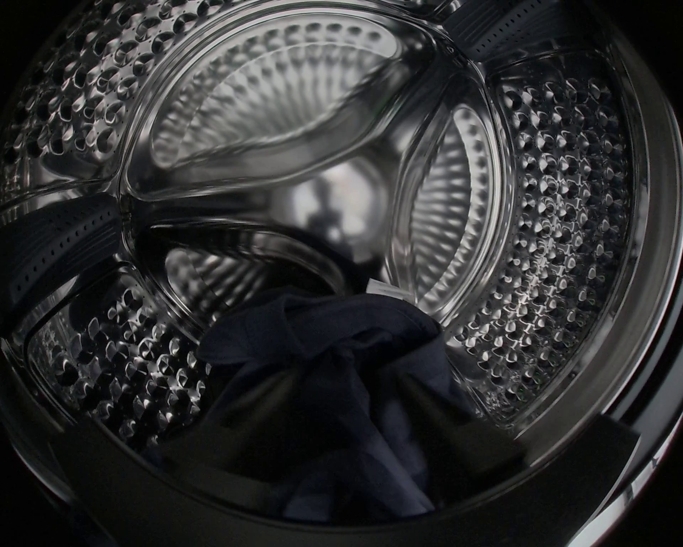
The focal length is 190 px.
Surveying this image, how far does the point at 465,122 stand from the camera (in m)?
0.16

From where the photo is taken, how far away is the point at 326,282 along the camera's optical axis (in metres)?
0.18

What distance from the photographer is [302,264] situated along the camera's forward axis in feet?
0.59

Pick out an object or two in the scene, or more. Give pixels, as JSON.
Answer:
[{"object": "drum", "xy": [562, 213]}, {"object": "navy garment", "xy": [313, 335]}]

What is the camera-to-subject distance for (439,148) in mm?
156

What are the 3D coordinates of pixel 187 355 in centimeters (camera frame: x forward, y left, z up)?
(18.1, 19.8, -10.7)

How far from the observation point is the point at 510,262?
204 mm

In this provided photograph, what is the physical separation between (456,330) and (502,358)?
0.08 meters

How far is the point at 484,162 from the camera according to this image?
17.9 centimetres

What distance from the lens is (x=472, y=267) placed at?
23.2 cm

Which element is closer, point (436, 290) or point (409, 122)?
point (409, 122)

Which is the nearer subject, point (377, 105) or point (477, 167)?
point (377, 105)

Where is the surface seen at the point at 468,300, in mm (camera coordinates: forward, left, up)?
(242, -191, -43)

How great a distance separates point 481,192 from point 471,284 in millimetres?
130

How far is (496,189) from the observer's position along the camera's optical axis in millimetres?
191

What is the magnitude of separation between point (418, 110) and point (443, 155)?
0.06 m

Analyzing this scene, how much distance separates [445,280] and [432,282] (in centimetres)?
2.4
